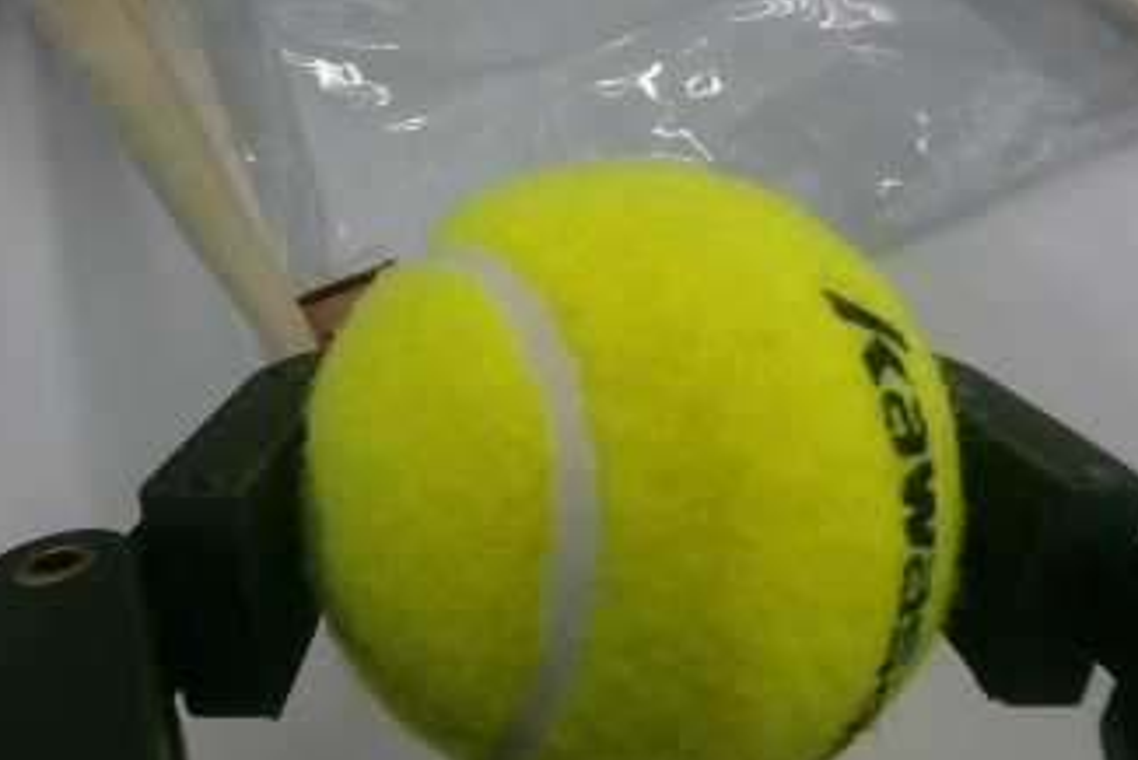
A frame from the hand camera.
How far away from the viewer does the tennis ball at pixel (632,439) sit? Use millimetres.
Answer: 49 millimetres.
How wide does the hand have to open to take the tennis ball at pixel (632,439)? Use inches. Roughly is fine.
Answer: 2 inches.
